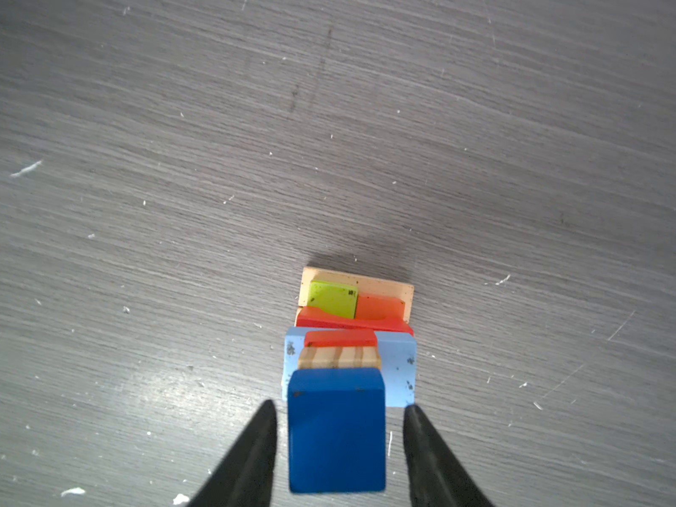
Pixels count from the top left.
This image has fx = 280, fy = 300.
**Question:** What's the camera depth reading for pixel (183,180) (mm)?
**Answer:** 201 mm

**Question:** From the camera, how far is the dark blue cube at pixel (335,434) (mm)?
**Answer:** 82 mm

**Question:** How far does the camera sit from pixel (20,365) (mm)?
**Answer:** 206 mm

